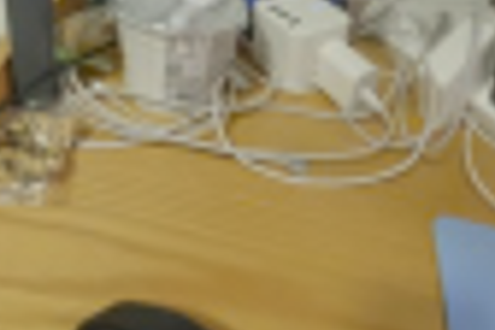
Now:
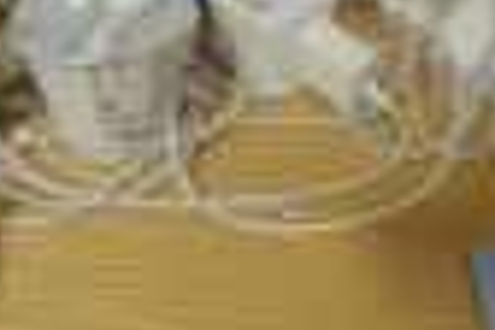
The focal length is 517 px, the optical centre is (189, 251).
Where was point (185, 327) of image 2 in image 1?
[209, 229]
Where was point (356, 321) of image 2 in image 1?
[337, 246]
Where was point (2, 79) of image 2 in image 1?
[86, 44]
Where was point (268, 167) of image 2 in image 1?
[282, 138]
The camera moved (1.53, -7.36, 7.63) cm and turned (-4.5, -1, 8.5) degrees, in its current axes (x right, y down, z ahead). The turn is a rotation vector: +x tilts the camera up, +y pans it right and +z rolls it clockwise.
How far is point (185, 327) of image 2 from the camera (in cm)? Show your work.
Same point in image 1: (209, 229)
Lens distortion: small
Corrected for the turn = (209, 229) rotated by (4.5, 1, -8.5) degrees = (212, 185)
Disparity in y = 185 - 327 = -142 px
Pixels from centre = 185 - 251 = -66 px
Depth = (focal length * move down - pixels from centre * move ahead) / disparity = (517 * (-7.36) - (-66) * 7.63) / (-142) = (-3805.12 - (-503.58)) / (-142) = -3301.54 / (-142) = 23.3 cm
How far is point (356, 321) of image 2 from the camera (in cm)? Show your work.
Same point in image 1: (337, 246)
Lens distortion: too large to triangulate
Depth ≈ 23.2 cm
